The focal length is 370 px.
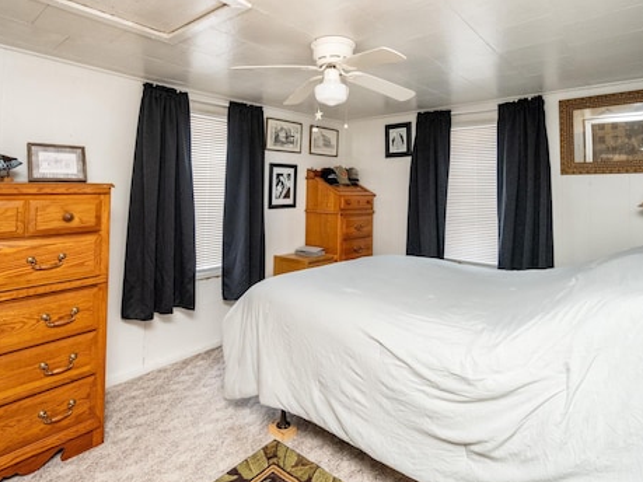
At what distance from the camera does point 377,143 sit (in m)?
4.41

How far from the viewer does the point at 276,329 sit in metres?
2.11

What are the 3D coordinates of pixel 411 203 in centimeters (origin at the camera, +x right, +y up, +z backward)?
(96, 40, -399)

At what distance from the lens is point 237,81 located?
118 inches

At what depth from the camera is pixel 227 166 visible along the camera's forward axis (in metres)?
3.52

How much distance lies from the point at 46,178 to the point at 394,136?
3.26m

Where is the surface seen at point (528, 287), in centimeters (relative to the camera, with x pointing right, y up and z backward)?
(117, -26, -209)

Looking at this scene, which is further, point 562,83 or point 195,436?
point 562,83

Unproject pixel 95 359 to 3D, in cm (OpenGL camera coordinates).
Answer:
(-124, -65, -211)

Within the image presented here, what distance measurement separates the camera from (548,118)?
3.21 meters

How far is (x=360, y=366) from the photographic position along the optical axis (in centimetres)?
175

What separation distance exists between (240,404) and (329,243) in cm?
195

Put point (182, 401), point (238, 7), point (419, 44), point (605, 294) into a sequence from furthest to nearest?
point (182, 401) → point (419, 44) → point (238, 7) → point (605, 294)

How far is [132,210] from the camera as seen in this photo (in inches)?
115

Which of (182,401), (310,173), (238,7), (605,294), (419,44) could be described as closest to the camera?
(605,294)

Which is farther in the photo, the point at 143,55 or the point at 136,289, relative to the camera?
the point at 136,289

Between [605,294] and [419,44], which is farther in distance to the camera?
[419,44]

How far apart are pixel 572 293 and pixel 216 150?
10.0 feet

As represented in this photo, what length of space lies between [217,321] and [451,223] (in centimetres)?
257

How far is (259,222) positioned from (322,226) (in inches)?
30.0

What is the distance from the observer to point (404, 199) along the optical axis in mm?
4249

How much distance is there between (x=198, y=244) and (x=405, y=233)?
2.24 metres

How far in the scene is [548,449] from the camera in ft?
4.33
